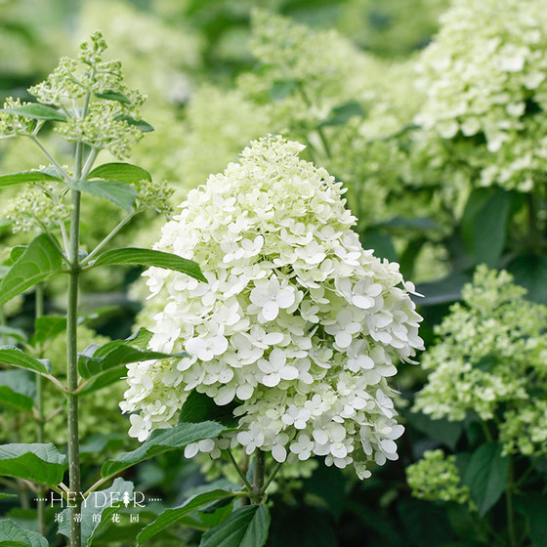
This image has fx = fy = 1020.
### How far does the camera sit from the flower stem near (72,354)? (in mm)
around 652 millimeters

### The green stem near (41,410) is further than the hydrangea leaf near (163,443) by how much? (in mm)
around 274 millimeters

### does the camera sit more than 700 millimeters from the surface at (516,200)
yes

### How far away does the surface at (291,338) sit from the point where this was shot? (in mm)
around 651 millimeters

### Calculate the distance from the hydrangea leaf near (163,443) to the green stem near (41,410). (in mm)
around 307 millimeters

### I need to know if the surface at (538,87) is closer than 2000 millimeters to the camera.
yes

### What's the camera's distance to the surface at (404,98)? (in mm)
around 1218 millimeters

